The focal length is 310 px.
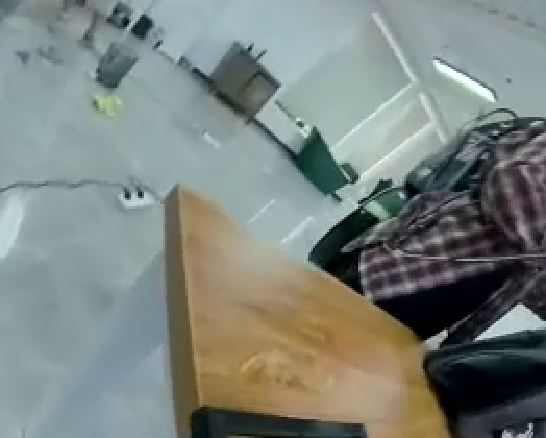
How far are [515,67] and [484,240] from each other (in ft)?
11.207

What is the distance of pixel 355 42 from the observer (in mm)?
4269

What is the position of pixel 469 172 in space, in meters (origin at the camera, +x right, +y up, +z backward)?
(0.464, 0.126, -0.698)

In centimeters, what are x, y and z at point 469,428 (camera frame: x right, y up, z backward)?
(33.9, -33.3, -40.3)

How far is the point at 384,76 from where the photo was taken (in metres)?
4.510

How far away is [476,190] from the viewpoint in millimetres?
653

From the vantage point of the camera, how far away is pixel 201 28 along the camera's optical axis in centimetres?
380.9

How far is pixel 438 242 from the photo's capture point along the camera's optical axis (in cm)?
63.2

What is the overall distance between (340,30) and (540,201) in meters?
4.617

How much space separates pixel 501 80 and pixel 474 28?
0.694 meters

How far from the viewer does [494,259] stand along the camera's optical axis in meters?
0.557

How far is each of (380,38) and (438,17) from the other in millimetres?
1110

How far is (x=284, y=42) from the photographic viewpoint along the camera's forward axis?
422.1cm

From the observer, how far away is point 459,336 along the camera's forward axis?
64.6 cm

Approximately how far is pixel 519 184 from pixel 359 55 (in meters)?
4.569

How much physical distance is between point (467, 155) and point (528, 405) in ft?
1.867

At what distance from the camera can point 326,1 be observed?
396.3 cm

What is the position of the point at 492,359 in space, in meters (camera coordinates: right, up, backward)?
(0.367, -0.214, -0.424)
